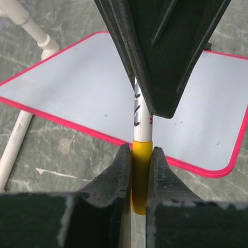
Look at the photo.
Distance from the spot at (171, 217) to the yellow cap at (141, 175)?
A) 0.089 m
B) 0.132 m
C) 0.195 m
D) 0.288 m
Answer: A) 0.089 m
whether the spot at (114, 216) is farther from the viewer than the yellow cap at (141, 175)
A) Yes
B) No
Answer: B) No
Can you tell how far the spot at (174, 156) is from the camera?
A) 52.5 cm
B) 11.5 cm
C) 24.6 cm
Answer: C) 24.6 cm
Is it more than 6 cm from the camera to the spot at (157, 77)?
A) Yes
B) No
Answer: A) Yes
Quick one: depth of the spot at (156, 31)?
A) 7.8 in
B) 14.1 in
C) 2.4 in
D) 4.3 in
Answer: D) 4.3 in
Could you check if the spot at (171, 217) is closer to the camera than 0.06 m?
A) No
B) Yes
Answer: B) Yes
